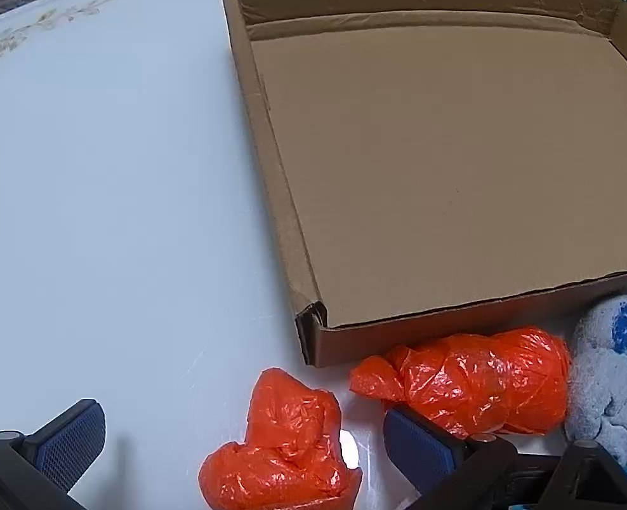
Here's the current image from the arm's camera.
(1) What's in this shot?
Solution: A gripper over a white surface with an empty cardboard box, red-orange plastic-wrapped bundles and a fuzzy grey item with a blue patch.
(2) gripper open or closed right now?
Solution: It's open.
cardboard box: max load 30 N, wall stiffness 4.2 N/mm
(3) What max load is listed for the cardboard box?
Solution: 30 N
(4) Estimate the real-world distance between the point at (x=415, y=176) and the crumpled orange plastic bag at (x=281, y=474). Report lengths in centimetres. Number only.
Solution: 14.4
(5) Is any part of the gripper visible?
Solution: Yes, its dark fingers show at the bottom of the photo.
